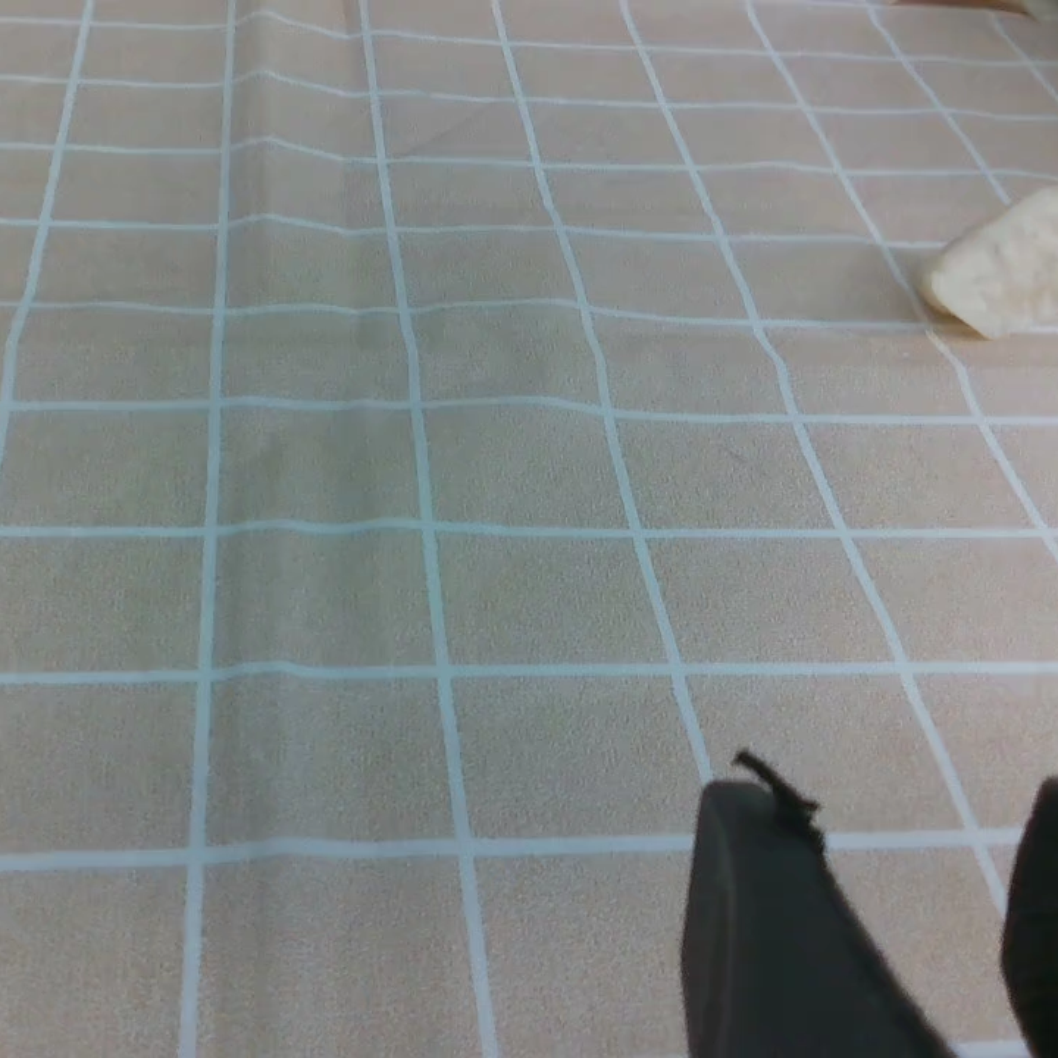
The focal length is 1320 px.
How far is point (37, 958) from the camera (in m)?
0.215
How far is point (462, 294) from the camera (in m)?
0.353
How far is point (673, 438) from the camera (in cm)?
31.8
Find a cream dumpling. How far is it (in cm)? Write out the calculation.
Position in the image: (1020, 262)
Edge pixels: (1000, 215), (1057, 312)
Size in pixels = sqrt((1057 - 1000)^2 + (312 - 215)^2) = 113 px
Real size: about 3.2 cm
Distance = focal length * real size / size in pixels = 1320 * 3.2 / 113 = 37.4 cm
